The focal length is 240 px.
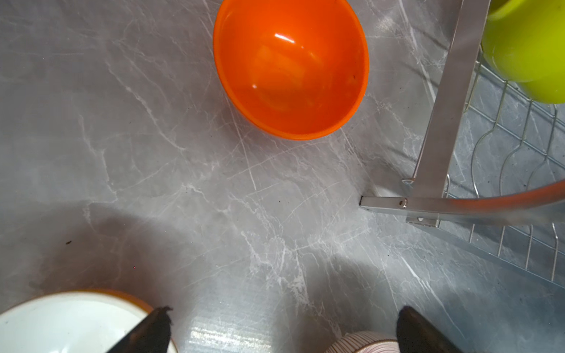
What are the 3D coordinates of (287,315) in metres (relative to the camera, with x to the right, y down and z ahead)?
(0.005, 0.115, 0.213)

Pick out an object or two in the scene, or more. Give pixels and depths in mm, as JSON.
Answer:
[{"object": "orange bowl", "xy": [289, 53], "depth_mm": 199}]

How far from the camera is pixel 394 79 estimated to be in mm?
255

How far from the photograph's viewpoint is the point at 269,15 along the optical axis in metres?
0.182

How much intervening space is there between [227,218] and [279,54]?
0.132 m

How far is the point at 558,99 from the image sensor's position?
21.6 centimetres

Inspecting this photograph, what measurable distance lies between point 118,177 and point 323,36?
0.613ft

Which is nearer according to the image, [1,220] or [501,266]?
[1,220]

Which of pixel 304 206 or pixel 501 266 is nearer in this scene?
pixel 304 206

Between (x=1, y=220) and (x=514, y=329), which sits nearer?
(x=1, y=220)

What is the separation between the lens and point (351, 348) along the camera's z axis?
0.170 m

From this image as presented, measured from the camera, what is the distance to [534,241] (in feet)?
0.962

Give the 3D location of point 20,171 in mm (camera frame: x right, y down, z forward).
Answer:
(-182, -3, 172)

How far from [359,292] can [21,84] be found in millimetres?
311

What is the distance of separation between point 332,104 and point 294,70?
0.139 feet

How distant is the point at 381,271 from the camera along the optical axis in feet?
0.783

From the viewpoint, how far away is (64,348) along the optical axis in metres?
0.163

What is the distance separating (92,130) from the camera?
0.605 feet
